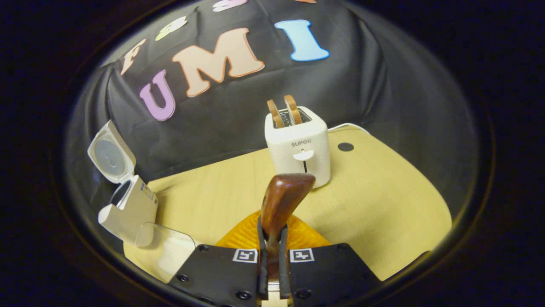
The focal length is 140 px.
How far is the pale wood table @ 383,204 from where the picture was taken (metres)? Format: JSON
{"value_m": 0.203}

Along the camera's depth axis, how much farther is point 308,221 than the wooden spoon @ 283,200 (metres)? Format: JSON
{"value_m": 0.157}

Where along the depth axis is point 266,235, counting from the camera (metres)? Format: JSON
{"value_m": 0.097}

Please tell me the depth of point 235,71 as seen from the camera. [metres] Format: JSON
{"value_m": 0.456}

Depth estimate for point 351,171, please. [metres] Format: JSON
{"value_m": 0.317}

Please report the distance between the lens and point 210,181. [metres] Format: JSON
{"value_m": 0.450}

